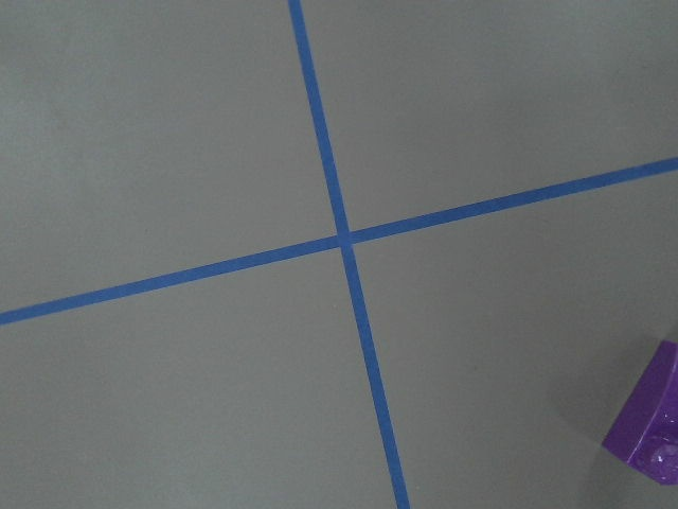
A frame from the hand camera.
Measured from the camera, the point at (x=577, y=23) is 38.6 cm away.
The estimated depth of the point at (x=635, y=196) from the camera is 37.9 cm.
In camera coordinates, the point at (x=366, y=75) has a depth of 39.5 cm.
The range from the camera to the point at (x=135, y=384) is 40.0 cm.
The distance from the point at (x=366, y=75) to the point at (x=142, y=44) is 18.8 cm.
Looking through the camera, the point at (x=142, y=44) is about 40.8 cm away.
